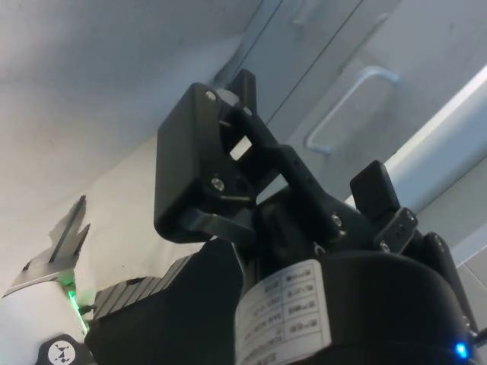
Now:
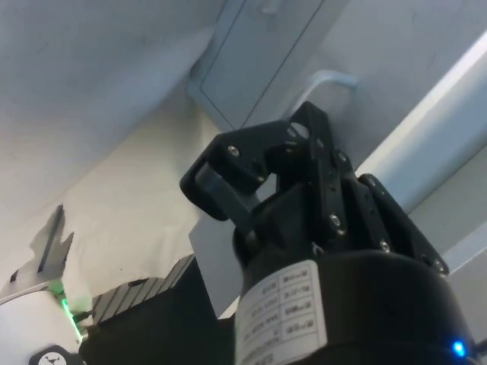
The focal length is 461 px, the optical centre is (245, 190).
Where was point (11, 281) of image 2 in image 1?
[23, 270]
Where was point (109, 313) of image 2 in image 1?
[103, 311]
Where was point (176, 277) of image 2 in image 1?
[170, 278]
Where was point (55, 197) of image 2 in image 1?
[79, 188]
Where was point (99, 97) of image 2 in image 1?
[135, 93]
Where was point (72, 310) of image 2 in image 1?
[78, 302]
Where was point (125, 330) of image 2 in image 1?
[118, 329]
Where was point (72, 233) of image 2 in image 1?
[89, 225]
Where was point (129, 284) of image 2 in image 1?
[127, 282]
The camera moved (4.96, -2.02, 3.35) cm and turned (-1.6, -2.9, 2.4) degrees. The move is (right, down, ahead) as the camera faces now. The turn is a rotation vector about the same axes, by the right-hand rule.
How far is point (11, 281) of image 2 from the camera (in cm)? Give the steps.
Match in image 1: (23, 270)
Lens distortion: small
Corrected for the turn = (23, 270) rotated by (1.6, 2.9, -2.4) degrees = (55, 264)
Disparity in x = 55 − 11 = 44 px
Pixels from centre = 55 − 245 = -190 px
Depth = (focal length × move right − pixels from centre × move ahead) / disparity = (461 × 4.96 − (-190) × 3.35) / 44 = (2286.56 − (-636.5)) / 44 = 2923.06 / 44 = 66.4 cm
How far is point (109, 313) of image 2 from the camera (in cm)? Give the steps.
Match in image 1: (103, 311)
Lens distortion: small
Corrected for the turn = (103, 311) rotated by (1.6, 2.9, -2.4) degrees = (134, 301)
Disparity in x = 134 − 109 = 25 px
Pixels from centre = 134 − 245 = -111 px
Depth = (focal length × move right − pixels from centre × move ahead) / disparity = (461 × 4.96 − (-111) × 3.35) / 25 = (2286.56 − (-371.85)) / 25 = 2658.41 / 25 = 106.3 cm
